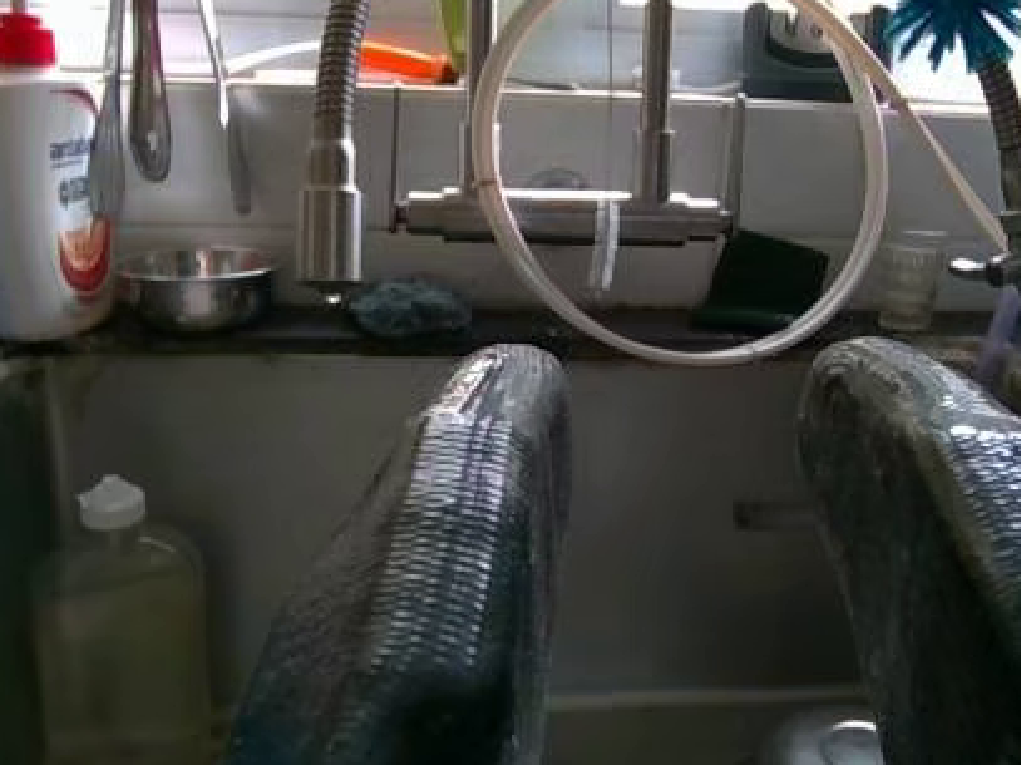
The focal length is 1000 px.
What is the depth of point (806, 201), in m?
0.60
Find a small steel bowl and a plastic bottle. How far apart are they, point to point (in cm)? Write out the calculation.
Small steel bowl: at (201, 289), depth ≈ 52.4 cm
Plastic bottle: at (119, 600), depth ≈ 48.7 cm
Difference in the image plane ≈ 15.6 cm
Depth difference = 52.4 - 48.7 = 3.7 cm
Straight-line distance = √(difference in the image plane² + depth difference²) = √(15.6² + 3.7²) = 16.0 cm
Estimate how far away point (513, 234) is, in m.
0.52
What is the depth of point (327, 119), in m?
0.36
